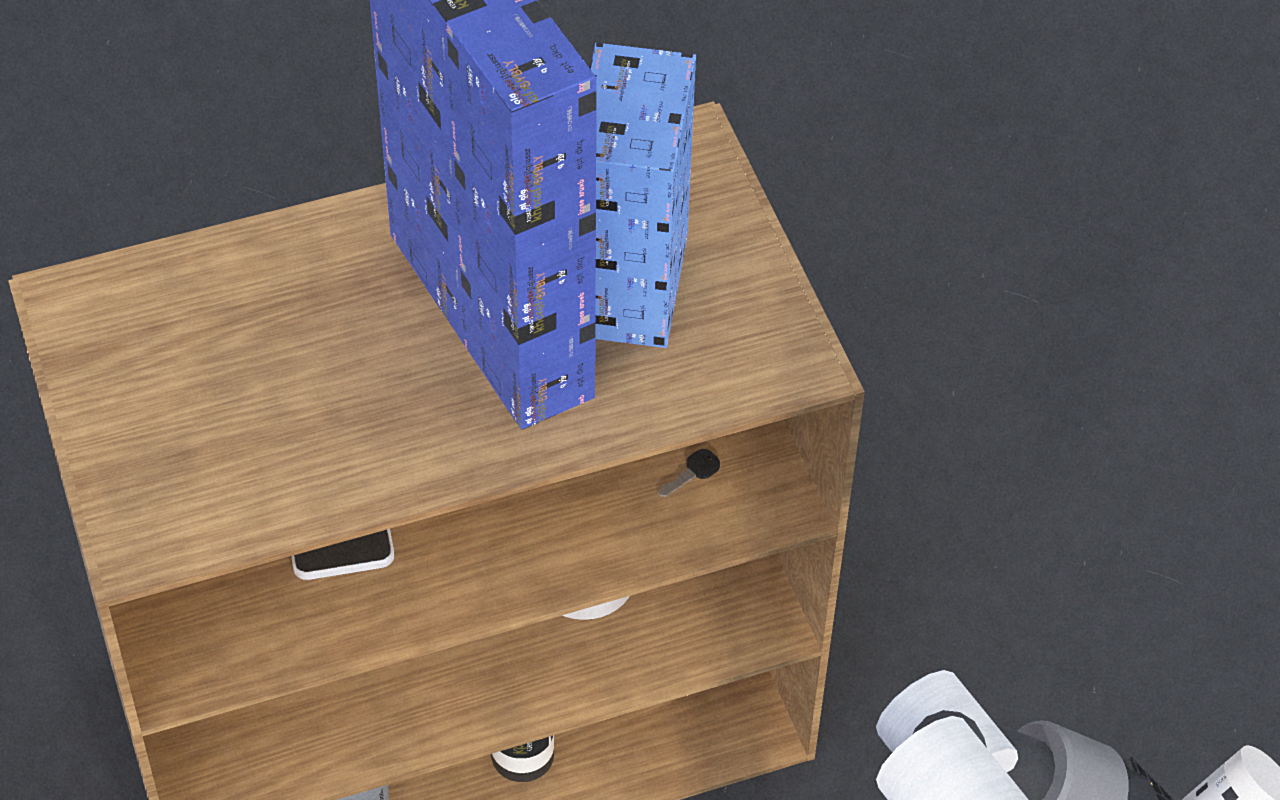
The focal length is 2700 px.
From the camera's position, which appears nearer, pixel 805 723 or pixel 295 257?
pixel 295 257

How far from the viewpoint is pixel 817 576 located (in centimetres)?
195.8

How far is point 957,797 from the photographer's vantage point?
140.8 cm

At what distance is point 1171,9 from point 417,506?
124.1 centimetres

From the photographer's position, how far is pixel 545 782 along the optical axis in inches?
83.08

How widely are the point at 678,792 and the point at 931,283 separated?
0.57 metres

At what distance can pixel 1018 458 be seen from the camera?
2.31m

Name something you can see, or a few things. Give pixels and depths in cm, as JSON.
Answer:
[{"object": "box", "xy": [495, 187], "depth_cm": 157.1}]

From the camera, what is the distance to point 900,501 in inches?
89.93

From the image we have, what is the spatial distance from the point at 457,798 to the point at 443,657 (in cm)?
16.1

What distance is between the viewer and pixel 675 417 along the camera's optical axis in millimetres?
1736

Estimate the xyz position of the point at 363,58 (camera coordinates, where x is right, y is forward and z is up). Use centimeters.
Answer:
(-26.4, 258.5, 32.7)

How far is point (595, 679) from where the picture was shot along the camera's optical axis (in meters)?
1.98

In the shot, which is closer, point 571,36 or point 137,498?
point 137,498

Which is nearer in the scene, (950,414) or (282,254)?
(282,254)

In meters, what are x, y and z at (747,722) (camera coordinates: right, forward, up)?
(0.085, 2.146, -0.256)

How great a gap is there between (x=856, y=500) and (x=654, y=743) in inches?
11.61

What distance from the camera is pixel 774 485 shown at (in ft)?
6.23
